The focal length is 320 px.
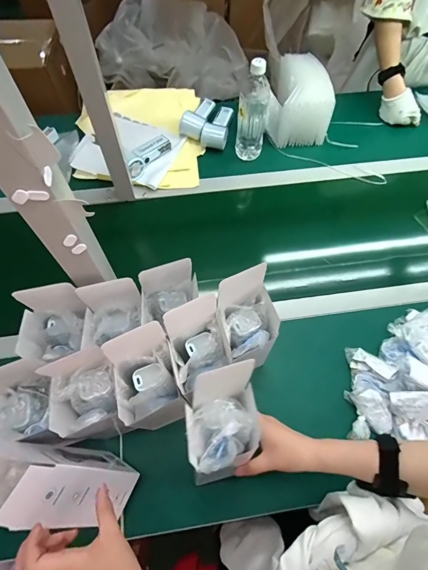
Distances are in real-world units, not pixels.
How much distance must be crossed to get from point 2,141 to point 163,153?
620 millimetres

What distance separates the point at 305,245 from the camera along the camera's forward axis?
3.502ft

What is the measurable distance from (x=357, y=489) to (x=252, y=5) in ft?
6.05

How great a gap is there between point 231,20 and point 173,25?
409mm

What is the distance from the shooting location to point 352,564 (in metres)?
0.35

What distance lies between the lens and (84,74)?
0.51 metres

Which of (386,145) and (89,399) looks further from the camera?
(386,145)

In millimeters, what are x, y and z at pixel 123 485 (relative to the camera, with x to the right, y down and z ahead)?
(-126, 279, 451)

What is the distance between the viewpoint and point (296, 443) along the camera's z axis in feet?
1.41

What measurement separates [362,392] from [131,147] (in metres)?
0.72

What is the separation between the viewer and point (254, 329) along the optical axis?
1.475 feet

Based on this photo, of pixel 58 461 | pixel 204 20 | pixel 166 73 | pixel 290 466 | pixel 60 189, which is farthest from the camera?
pixel 166 73

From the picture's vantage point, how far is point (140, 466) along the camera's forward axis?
19.86 inches

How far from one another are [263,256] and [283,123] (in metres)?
0.41

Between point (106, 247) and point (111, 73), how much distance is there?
1.05 meters

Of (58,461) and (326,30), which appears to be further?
(326,30)

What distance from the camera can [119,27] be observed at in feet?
4.51

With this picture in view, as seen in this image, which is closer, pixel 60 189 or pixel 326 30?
pixel 60 189

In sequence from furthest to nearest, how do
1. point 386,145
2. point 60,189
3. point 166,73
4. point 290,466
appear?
point 166,73 > point 386,145 > point 290,466 > point 60,189

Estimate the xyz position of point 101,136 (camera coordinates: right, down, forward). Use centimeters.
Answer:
(-21.0, -27.7, 60.6)

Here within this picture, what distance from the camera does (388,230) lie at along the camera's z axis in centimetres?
96.0

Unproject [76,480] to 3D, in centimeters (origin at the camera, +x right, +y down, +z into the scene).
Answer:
(-16.3, 23.2, 38.5)

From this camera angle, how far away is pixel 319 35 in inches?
65.04
